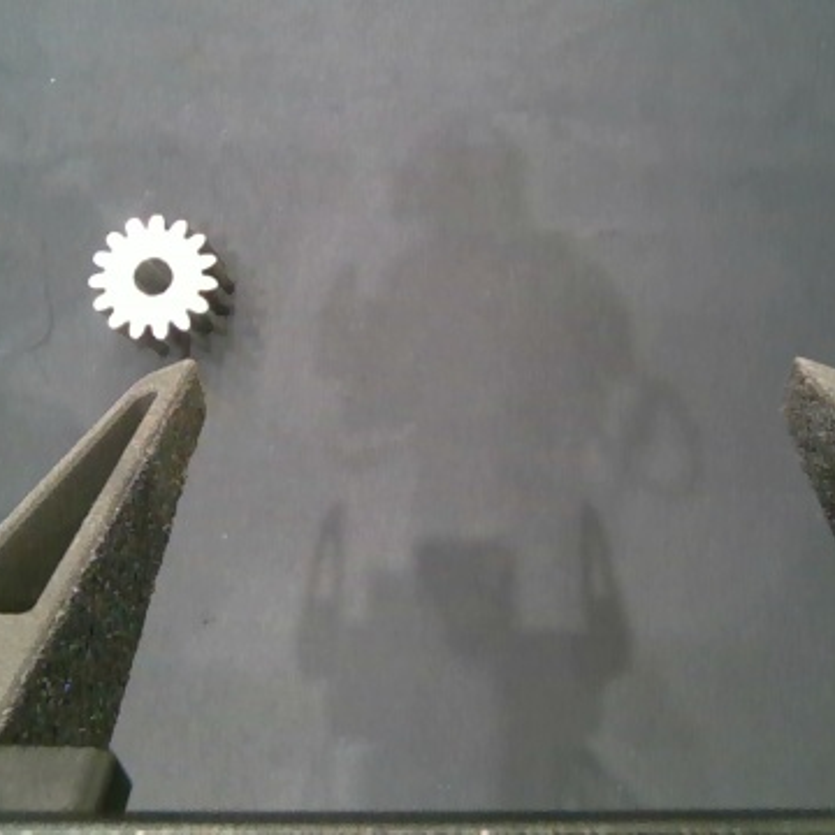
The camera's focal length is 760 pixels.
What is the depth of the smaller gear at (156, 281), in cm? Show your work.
True span ≈ 4.8 cm
Edge pixels: (148, 221), (165, 338)
Apparent span = √((165 - 148)² + (338 - 221)²) = 118 px
Distance from the camera = focal length · true span / apparent span = 760 · 4.8 / 118 = 30.9 cm
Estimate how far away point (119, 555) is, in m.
0.092
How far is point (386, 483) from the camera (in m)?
0.311
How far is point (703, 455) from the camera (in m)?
0.314
